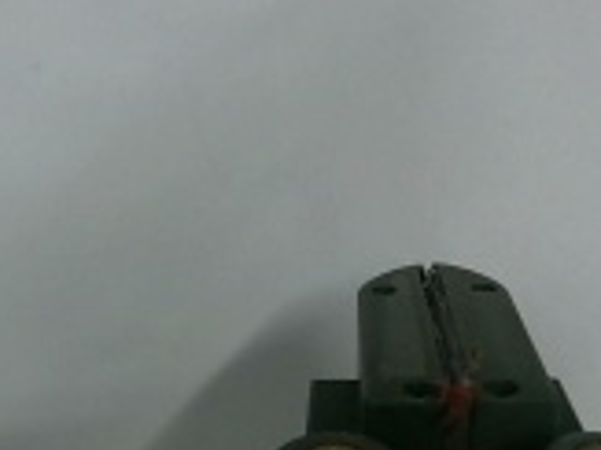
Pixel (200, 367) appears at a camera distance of 12.4 centimetres.
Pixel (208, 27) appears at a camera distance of 14.6 centimetres.
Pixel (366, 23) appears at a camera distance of 14.6 centimetres.
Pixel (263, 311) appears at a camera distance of 12.7 centimetres.
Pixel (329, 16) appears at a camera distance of 14.6 centimetres.
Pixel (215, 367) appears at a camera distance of 12.4 centimetres.
